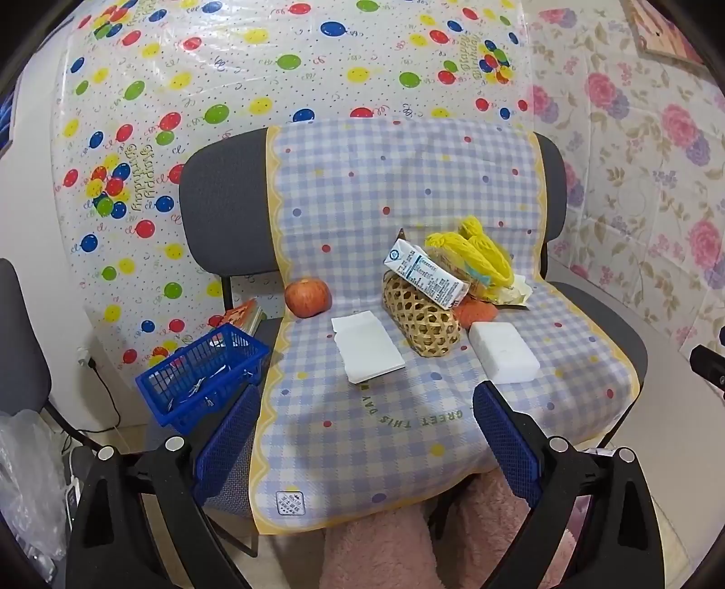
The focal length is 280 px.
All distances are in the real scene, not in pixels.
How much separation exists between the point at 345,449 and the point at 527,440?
237 mm

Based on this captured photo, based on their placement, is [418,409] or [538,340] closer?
[418,409]

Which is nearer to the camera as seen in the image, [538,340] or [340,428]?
[340,428]

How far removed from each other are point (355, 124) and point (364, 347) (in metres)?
0.391

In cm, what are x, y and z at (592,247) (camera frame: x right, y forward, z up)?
(65.6, 59.5, 17.7)

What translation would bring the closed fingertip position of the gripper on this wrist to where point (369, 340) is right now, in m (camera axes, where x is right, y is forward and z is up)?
(0.008, 0.285, -0.013)

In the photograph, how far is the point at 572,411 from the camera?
0.269 metres

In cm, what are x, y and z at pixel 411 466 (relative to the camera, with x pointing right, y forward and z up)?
(4.7, 24.5, -15.8)

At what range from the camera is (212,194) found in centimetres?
43.1

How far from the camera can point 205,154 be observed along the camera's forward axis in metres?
0.414

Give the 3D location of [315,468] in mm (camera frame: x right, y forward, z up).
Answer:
(-51, 251, -164)

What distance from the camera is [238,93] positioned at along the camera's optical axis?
39.2 cm

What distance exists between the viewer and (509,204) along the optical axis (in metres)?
0.500

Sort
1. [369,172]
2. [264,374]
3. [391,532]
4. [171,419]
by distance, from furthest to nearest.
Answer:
[369,172] > [264,374] > [391,532] > [171,419]

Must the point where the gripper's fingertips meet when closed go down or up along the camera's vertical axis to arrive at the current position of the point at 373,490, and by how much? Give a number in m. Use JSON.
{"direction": "down", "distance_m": 0.145}

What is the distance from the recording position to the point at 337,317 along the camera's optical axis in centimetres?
48.6

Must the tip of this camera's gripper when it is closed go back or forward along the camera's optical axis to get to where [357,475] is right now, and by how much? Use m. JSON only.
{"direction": "forward", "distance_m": 0.113}

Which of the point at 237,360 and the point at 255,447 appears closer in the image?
the point at 255,447

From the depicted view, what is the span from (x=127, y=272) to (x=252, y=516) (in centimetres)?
57.0

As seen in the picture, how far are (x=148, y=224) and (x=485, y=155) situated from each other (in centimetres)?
71.9

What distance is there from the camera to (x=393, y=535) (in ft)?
0.835

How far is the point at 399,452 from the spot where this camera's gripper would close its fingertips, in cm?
17.3

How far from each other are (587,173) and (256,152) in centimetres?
83.6

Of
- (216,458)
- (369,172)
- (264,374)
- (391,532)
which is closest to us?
(216,458)

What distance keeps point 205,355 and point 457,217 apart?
502mm

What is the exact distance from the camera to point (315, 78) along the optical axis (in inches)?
16.74

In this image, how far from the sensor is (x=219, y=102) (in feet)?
1.277
